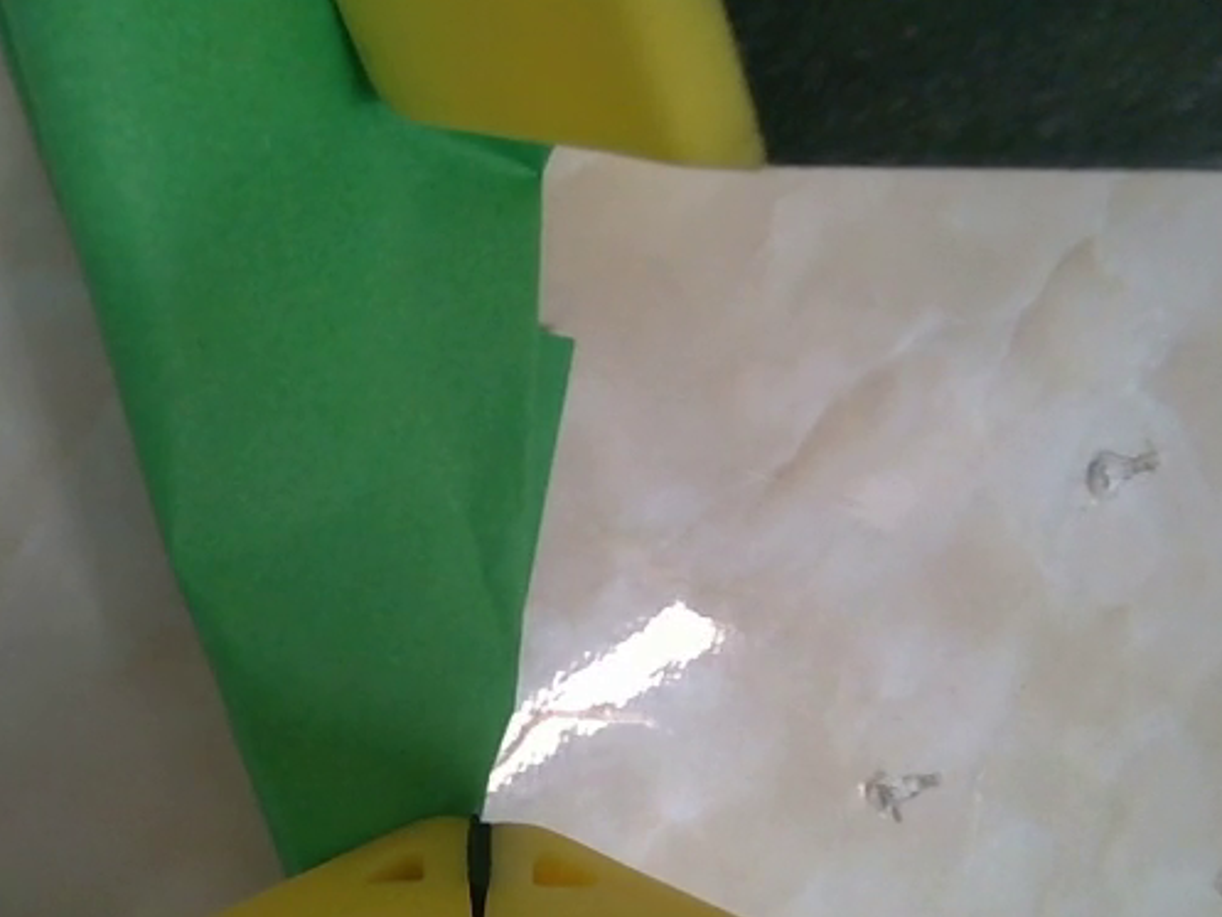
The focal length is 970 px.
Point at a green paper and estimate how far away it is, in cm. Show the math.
Position in the image: (311, 266)
Endpoints: (125, 400), (536, 267)
Size in the image = √((536 - 125)² + (400 - 267)²) = 432 px
Physical size ≈ 3.9 cm
Distance = focal length · physical size / size in the image = 970 · 3.9 / 432 = 8.8 cm
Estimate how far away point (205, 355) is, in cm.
8.1
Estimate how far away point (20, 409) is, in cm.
7.7
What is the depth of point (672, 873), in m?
0.108
